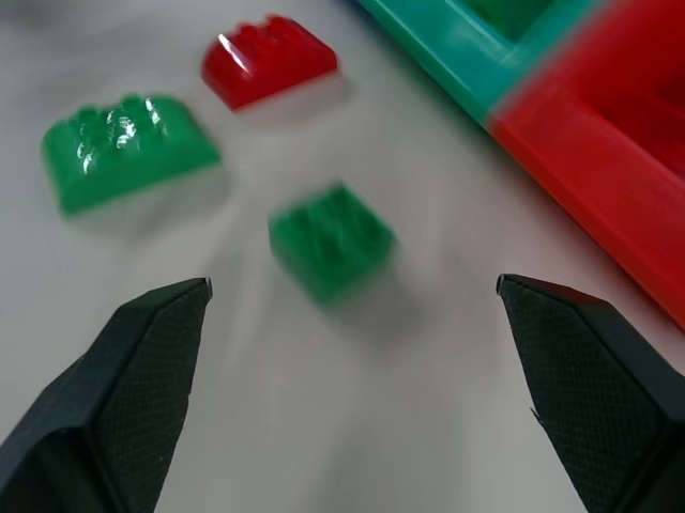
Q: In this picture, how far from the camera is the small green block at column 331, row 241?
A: 14.2 cm
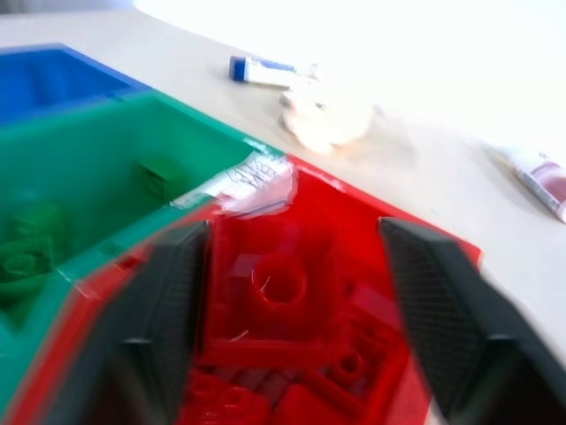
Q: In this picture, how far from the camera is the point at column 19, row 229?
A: 20.6 cm
